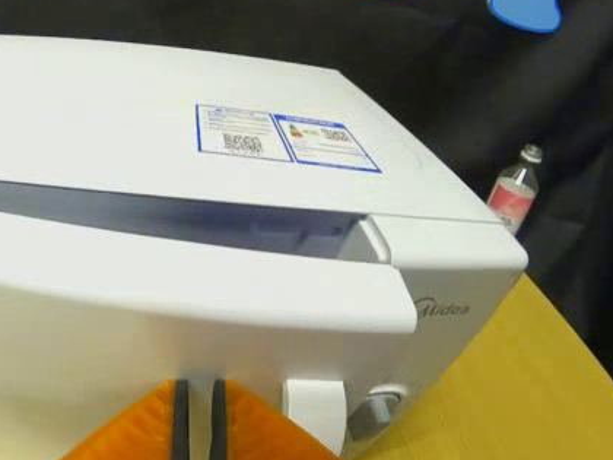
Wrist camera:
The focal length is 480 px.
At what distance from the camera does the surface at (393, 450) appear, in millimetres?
340 mm
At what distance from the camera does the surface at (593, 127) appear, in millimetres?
687 mm
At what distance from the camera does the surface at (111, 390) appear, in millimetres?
137 mm
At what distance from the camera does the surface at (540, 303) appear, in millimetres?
557 mm
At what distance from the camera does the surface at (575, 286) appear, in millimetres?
880 mm
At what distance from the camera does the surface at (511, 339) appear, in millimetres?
484 mm
